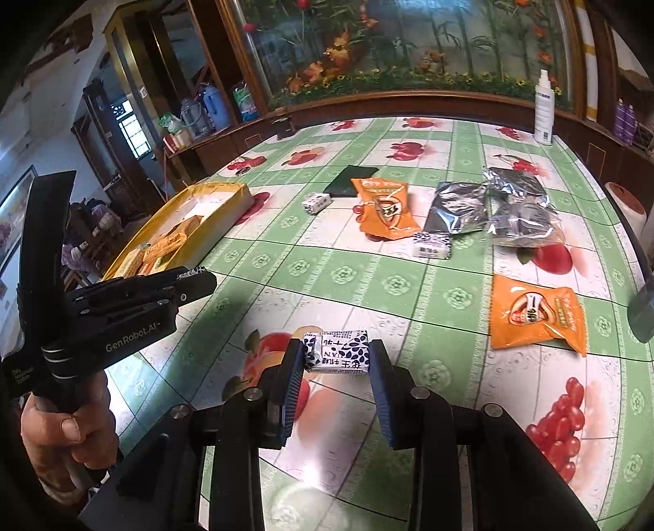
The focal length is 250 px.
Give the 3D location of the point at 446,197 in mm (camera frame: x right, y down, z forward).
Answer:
(117, -87, 233)

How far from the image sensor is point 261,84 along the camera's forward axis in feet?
3.78

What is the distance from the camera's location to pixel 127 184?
2.60m

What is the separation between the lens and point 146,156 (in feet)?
11.04

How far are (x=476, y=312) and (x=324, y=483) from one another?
16.0 centimetres

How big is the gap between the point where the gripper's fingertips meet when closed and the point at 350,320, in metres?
0.06

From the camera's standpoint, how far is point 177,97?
1.45 m

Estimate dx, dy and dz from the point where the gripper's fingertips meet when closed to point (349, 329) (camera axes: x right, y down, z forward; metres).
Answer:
(0.011, 0.000, 0.058)

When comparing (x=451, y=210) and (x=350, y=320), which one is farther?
(x=451, y=210)

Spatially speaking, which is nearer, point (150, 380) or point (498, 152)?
point (150, 380)

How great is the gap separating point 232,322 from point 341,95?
4.402 feet

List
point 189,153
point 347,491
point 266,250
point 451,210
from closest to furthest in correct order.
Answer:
point 347,491 < point 451,210 < point 266,250 < point 189,153

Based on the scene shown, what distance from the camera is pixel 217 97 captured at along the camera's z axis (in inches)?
48.07

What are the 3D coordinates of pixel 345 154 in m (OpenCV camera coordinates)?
(0.022, -0.233, 0.419)

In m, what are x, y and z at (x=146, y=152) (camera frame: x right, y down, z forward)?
(-3.756, -2.591, 3.491)

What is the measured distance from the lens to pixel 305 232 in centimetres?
28.4

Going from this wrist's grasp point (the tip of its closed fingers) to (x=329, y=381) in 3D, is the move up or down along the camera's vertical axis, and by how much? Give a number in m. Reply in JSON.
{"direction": "down", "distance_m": 0.032}

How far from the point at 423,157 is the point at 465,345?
318 mm

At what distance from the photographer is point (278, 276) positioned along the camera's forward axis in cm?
24.6

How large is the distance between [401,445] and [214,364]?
0.600ft

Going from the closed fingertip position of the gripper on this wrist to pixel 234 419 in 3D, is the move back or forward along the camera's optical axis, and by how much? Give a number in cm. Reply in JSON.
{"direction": "back", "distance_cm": 6.7}

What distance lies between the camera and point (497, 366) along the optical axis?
0.450 ft

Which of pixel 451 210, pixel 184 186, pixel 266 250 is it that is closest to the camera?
pixel 451 210

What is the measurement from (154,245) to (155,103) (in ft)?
7.12

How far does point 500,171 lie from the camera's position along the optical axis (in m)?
0.24

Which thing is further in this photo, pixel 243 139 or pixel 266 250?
pixel 243 139

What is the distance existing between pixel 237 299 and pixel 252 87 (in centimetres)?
154.7
